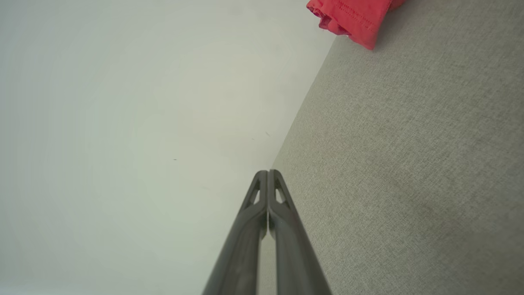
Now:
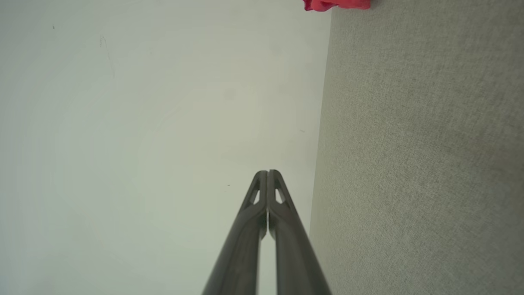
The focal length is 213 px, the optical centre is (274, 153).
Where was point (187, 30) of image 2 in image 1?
out of view
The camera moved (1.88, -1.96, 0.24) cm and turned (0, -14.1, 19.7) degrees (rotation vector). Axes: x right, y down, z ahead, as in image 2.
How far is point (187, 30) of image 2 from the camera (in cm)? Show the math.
Same point in image 1: out of view, so can't triangulate
Depth by eye: about 41.6 cm
